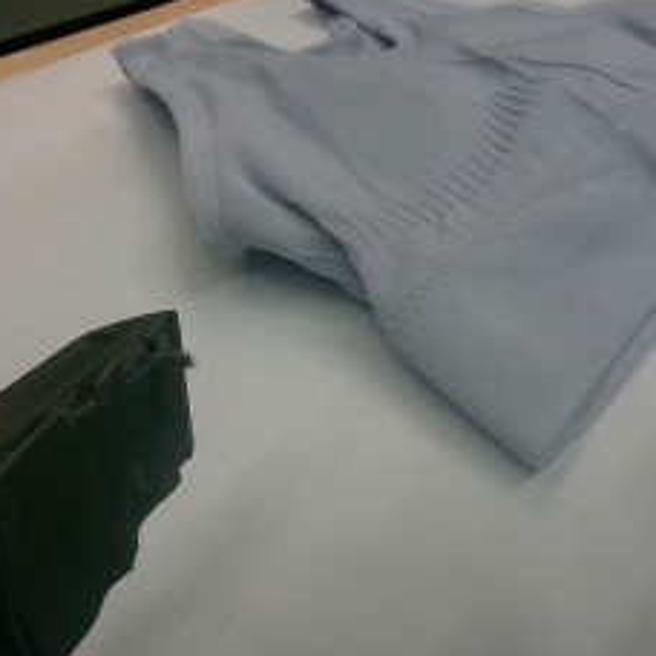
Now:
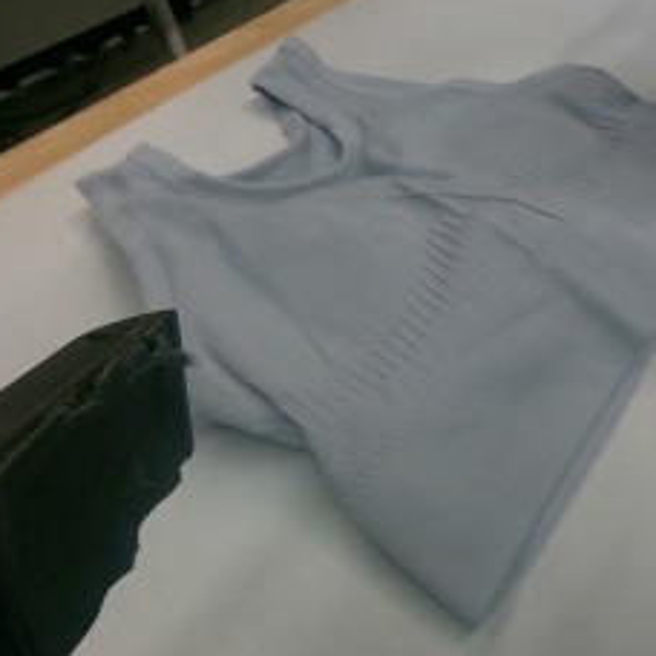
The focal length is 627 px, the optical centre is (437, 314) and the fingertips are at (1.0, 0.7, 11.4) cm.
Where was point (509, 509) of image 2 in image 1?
[574, 358]
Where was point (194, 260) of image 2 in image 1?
[237, 99]
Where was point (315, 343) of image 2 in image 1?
[363, 187]
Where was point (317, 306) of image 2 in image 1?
[368, 153]
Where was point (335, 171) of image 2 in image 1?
[390, 50]
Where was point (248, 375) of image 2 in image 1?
[290, 193]
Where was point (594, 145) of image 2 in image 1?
out of view
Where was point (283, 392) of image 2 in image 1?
[329, 210]
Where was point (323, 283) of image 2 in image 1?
[375, 132]
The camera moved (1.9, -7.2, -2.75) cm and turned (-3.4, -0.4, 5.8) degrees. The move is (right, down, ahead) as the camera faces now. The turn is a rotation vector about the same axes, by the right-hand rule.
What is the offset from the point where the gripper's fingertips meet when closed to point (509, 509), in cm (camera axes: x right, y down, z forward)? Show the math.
Match in image 1: (574, 358)
Lens distortion: small
Corrected for the turn = (574, 358) rotated by (3.4, 0.4, -5.8) degrees = (580, 307)
Disparity in y = 307 - 509 = -202 px
Pixels from centre = 307 - 314 = -7 px
Depth = (focal length × move down - pixels from centre × move ahead) / disparity = (627 × (-7.2) - (-7) × (-2.75)) / (-202) = (-4514.4 - 19.25) / (-202) = -4533.65 / (-202) = 22.4 cm
Right of the camera = (x - centre x) × depth / focal length = (509 - 437) × 22.4 / 627 = 2.6 cm
Down from the camera = (y - centre y) × depth / focal length = (509 - 314) × 22.4 / 627 = 7.0 cm
From the fingertips = (right, down, depth) - fingertips = (2.6, 7.0, 22.4) - (1.0, 0.7, 11.4) = (1.6, 6.3, 11.0) cm
Is that point where the fingertips would close? no
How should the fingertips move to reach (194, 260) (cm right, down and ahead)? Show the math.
Match in image 1: (237, 99)
Lens distortion: small
Corrected for the turn = (237, 99) rotated by (3.4, 0.4, -5.8) degrees = (215, 79)
Disparity in y = 79 - 260 = -181 px
Pixels from centre = 79 - 314 = -235 px
Depth = (focal length × move down - pixels from centre × move ahead) / disparity = (627 × (-7.2) - (-235) × (-2.75)) / (-181) = (-4514.4 - 646.25) / (-181) = -5160.65 / (-181) = 28.5 cm
Right of the camera = (x - centre x) × depth / focal length = (194 - 437) × 28.5 / 627 = -11.0 cm
Down from the camera = (y - centre y) × depth / focal length = (260 - 314) × 28.5 / 627 = -2.5 cm
From the fingertips = (right, down, depth) - fingertips = (-11.0, -2.5, 28.5) - (1.0, 0.7, 11.4) = (-12.0, -3.2, 17.1) cm
Is that point where the fingertips would close? no
